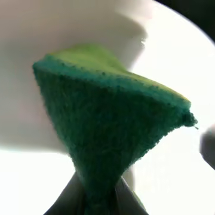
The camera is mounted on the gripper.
1. I want to know how far the point at <148, 170> is from the green sponge at <107, 119>. Answer in m. Digits only.
0.067
2. between the point at <108, 177> and the point at <30, 131> which is further from camera
point at <30, 131>
3. How far from the camera would you say the green sponge at <107, 119> is in m? Digits only.
0.081
4. The point at <148, 170> or the point at <33, 93>, which one's closer?
point at <33, 93>
